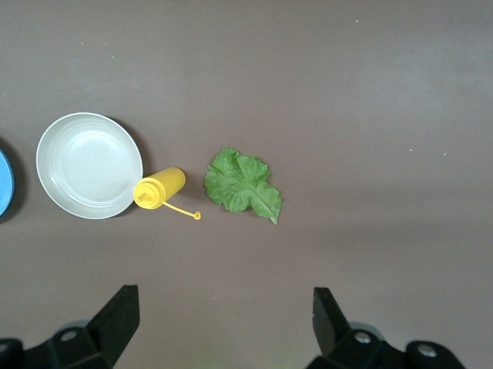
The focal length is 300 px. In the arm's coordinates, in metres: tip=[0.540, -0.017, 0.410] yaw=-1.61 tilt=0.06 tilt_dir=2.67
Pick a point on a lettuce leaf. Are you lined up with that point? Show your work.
Lettuce leaf: at (236, 186)
Spot straight below the gripper: (246, 181)
Gap right in the picture ≈ -0.018 m
Gap up in the picture ≈ -0.009 m
Picture right, in the arm's axes = (cos(yaw), sin(yaw)) = (cos(-1.61), sin(-1.61)) = (-0.039, -0.999)
Picture up, in the arm's axes = (-sin(yaw), cos(yaw)) = (0.999, -0.039)
Move = gap right × picture right + gap up × picture up = -0.018 × (-0.039, -0.999) + (-0.009) × (0.999, -0.039) = (-0.008, 0.018) m
New position = tip + move = (0.540, -0.017) + (-0.008, 0.018) = (0.532, 0.001) m
Length of the move = √((-0.008)² + 0.018²) = 0.01970 m
Lined up (within 0.02 m)? 0.01970 < 0.02, so yes
